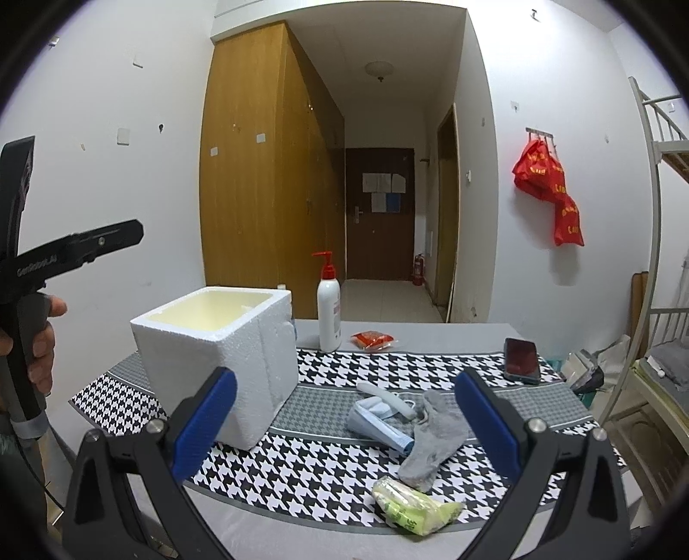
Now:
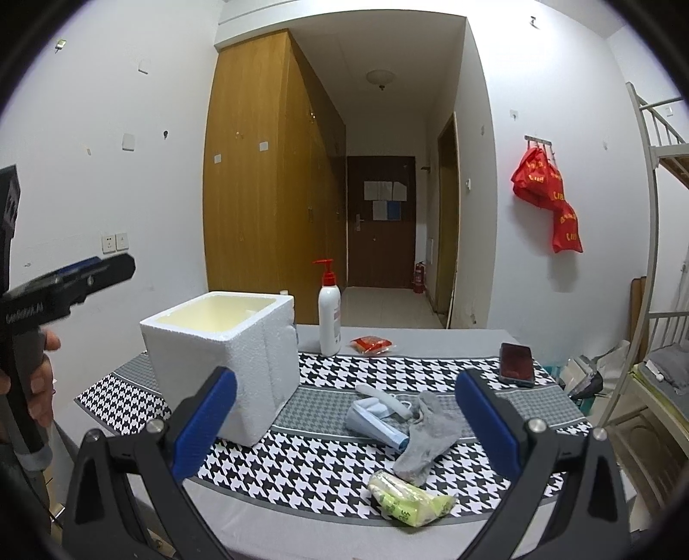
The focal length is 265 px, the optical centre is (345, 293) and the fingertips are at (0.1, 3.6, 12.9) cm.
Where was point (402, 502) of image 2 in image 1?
[408, 510]
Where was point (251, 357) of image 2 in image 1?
[247, 355]
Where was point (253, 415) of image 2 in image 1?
[251, 415]
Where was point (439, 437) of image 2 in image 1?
[445, 438]
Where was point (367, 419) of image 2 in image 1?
[370, 420]
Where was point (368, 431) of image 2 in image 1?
[371, 433]
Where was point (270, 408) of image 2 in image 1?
[269, 408]
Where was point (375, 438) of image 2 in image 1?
[378, 440]
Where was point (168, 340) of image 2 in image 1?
[159, 339]
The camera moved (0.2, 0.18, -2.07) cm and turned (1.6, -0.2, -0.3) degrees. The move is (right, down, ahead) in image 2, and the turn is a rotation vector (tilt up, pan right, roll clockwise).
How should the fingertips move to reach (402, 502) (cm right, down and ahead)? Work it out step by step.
Same point in image 1: (408, 510)
Lens distortion: too large to triangulate
Depth by eye ≈ 18.8 cm
Right of the camera ≈ 5.5 cm
Down from the camera ≈ 19.8 cm
From the fingertips = (right, down, depth) - fingertips = (5.5, 19.8, 18.8) - (0.1, 3.6, 12.9) = (5.4, 16.2, 5.9) cm
Between the fingers? no
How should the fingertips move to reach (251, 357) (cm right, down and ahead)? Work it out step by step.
Same point in image 1: (247, 355)
Lens distortion: small
With the camera's turn undone = (247, 355) rotated by (-1.6, 0.2, 0.3) degrees = (247, 362)
Disparity in y = 362 - 357 = 5 px, too small to triangulate
Depth by eye ≈ 28.6 cm
Right of the camera ≈ -10.8 cm
Down from the camera ≈ 7.4 cm
From the fingertips = (right, down, depth) - fingertips = (-10.8, 7.4, 28.6) - (0.1, 3.6, 12.9) = (-10.9, 3.8, 15.7) cm
Between the fingers? no
